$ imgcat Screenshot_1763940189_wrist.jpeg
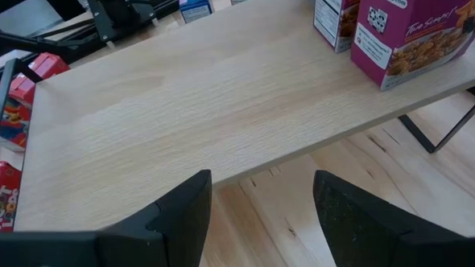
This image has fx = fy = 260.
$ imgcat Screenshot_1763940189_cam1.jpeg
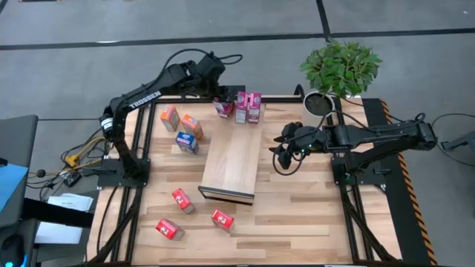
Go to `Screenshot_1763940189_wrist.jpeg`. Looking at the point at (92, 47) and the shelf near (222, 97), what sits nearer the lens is the shelf near (222, 97).
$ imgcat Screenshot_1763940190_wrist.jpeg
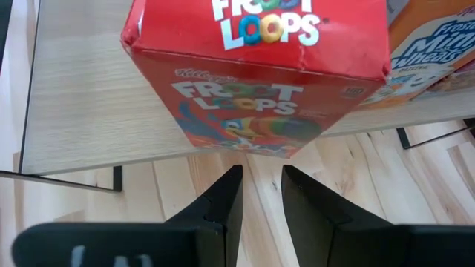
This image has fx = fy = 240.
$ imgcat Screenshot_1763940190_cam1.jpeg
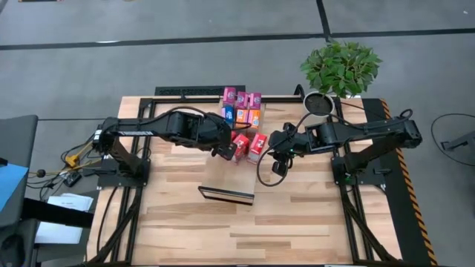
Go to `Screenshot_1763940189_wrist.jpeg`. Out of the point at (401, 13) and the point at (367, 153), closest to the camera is the point at (401, 13).
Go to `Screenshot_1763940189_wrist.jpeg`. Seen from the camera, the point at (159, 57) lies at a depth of 272 mm.
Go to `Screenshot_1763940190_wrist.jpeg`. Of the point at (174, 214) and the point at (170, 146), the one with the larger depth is the point at (174, 214).
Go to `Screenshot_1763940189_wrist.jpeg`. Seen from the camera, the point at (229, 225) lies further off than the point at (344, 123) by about 127 mm.
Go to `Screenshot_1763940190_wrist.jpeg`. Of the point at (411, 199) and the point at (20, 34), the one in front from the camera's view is the point at (411, 199).
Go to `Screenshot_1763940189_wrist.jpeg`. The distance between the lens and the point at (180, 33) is 288 mm.
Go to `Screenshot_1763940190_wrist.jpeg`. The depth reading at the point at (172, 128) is 180 mm.
